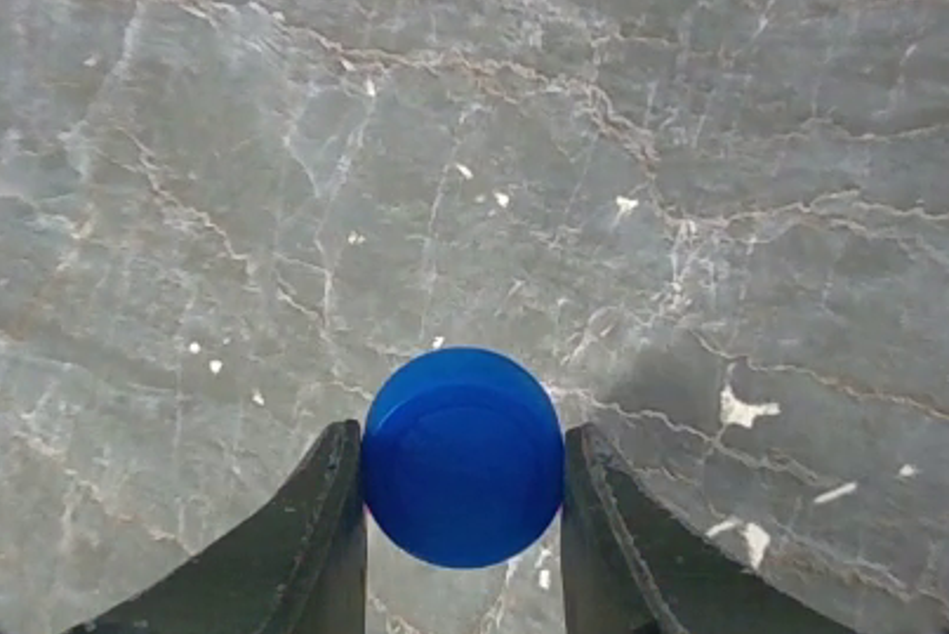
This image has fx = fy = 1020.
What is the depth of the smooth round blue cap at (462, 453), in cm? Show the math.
Physical size: about 2.9 cm
Edges: (462, 349), (462, 566)
Apparent size = 566 - 349 = 217 px
Distance = focal length * physical size / apparent size = 1020 * 2.9 / 217 = 13.6 cm
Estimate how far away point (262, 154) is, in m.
0.23
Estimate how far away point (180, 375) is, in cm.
23.8
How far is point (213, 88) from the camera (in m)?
0.24
